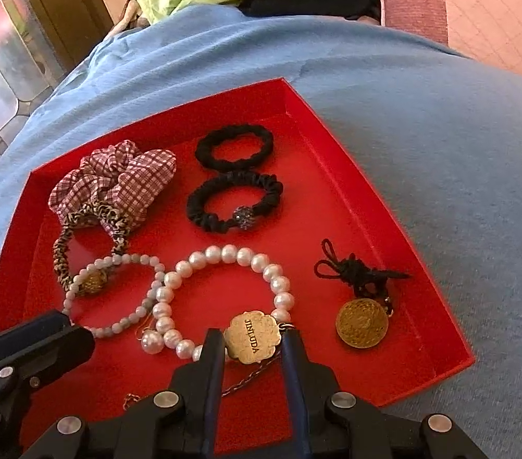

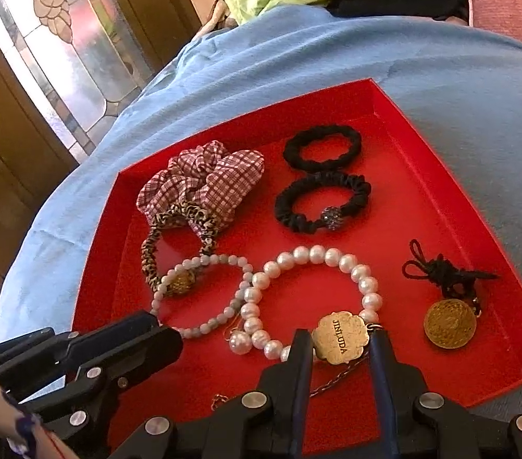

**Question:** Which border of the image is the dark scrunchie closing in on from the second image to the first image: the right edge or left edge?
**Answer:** left edge

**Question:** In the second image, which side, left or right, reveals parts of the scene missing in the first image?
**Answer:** left

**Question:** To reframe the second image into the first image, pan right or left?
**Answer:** right

